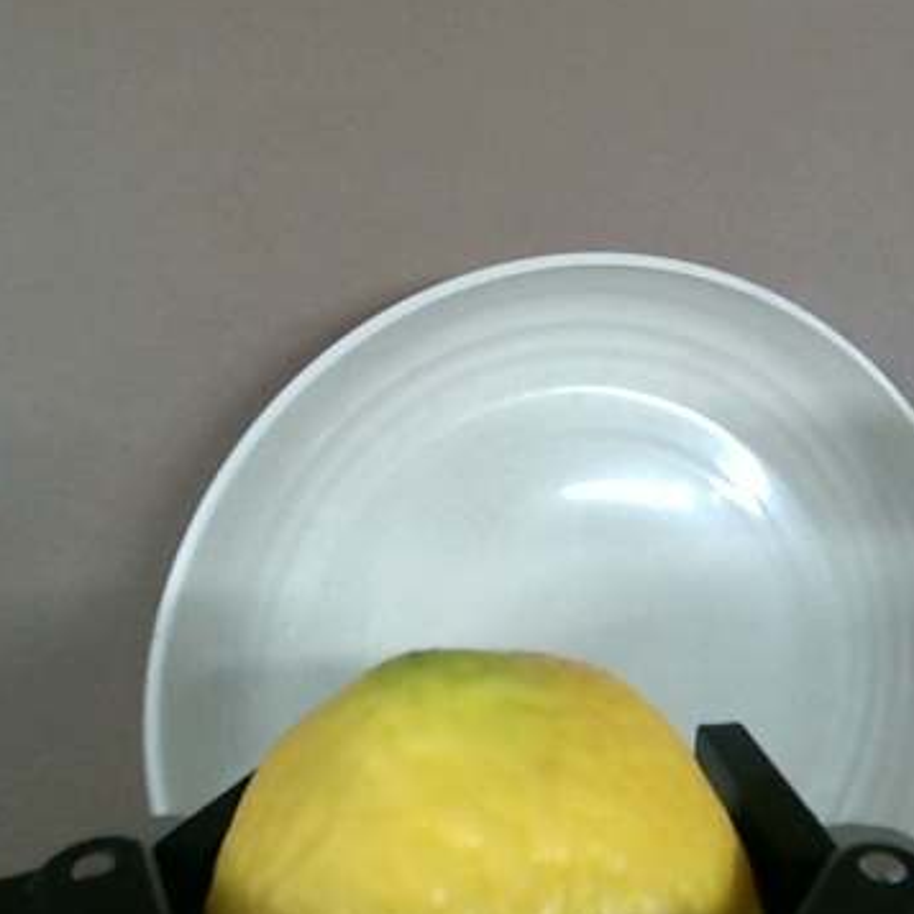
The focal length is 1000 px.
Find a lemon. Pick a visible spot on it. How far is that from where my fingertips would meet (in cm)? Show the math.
Where the fingertips would meet: at (532, 783), depth: about 16.4 cm
Lemon: at (487, 830), depth: about 10.4 cm
Ahead = object depth - fingertip depth = 10.4 - 16.4 = -6.0 cm
Right of the fingertips: about -0.1 cm
Down from the fingertips: about -1.8 cm
Total distance = sqrt(ahead^2 + right^2 + down^2) = sqrt((-6.0)^2 + (-0.1)^2 + (-1.8)^2) = 6.3 cm
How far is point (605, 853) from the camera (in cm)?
10.5
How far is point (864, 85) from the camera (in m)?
0.27
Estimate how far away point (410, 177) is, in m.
0.24
